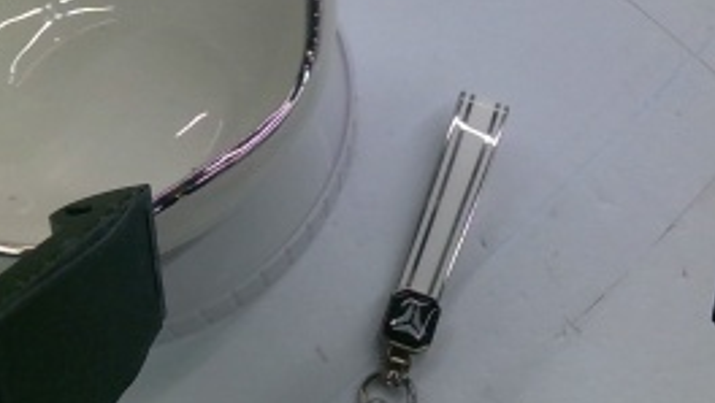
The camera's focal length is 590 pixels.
The depth gap between the spot at [583, 366] and the farther spot at [440, 90] is 0.036 m.
The camera is separated from the black square clasp @ [413, 317] by 0.181 m.
From the spot at [329, 215] to the black square clasp @ [413, 317] it is 0.046 m.
The estimated depth of the spot at [499, 385] from the camera is 0.183 m.
The real-world distance between the spot at [499, 385] and the spot at [583, 366] is approximately 0.028 m.
